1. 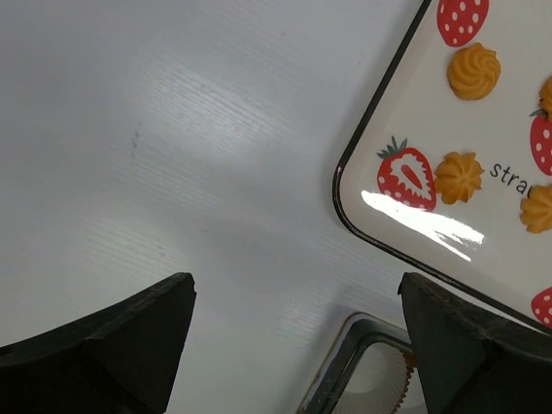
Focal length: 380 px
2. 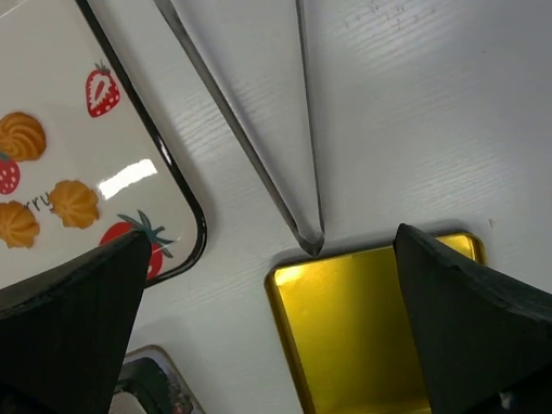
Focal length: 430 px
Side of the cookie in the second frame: left.
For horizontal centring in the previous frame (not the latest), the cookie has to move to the left.
